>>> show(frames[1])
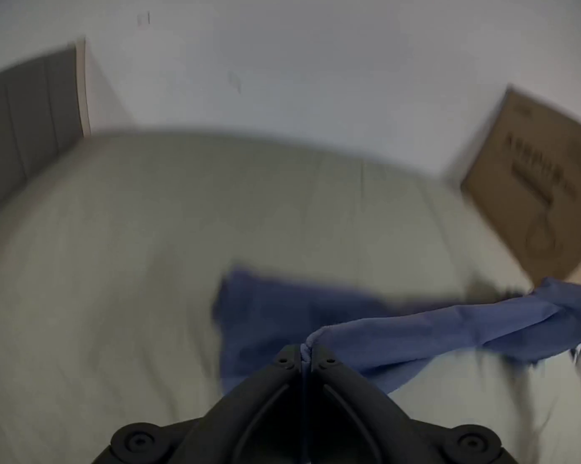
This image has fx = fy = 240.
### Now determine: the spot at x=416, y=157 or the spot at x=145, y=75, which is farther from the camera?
The spot at x=416, y=157 is more distant.

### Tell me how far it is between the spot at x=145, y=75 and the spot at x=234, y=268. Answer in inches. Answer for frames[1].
I get 29.0 inches.

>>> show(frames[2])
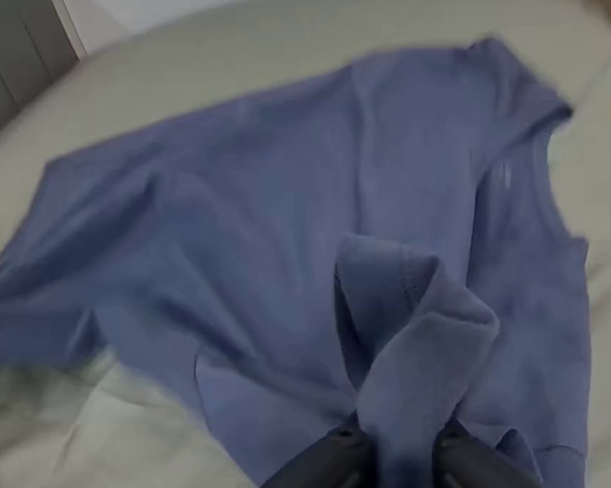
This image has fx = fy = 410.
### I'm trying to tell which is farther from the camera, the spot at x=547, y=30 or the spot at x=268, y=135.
It would be the spot at x=547, y=30.

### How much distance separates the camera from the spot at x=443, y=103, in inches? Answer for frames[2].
Estimated at 12.8 inches.

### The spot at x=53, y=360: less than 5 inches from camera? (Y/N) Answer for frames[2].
N

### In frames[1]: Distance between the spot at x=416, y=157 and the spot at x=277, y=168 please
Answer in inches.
Just about 21.9 inches.

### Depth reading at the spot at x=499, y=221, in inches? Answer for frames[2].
Roughly 9.4 inches.

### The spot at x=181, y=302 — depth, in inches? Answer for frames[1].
Maybe 10.0 inches.

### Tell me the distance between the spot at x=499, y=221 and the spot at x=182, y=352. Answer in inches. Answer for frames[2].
Around 8.4 inches, point to point.

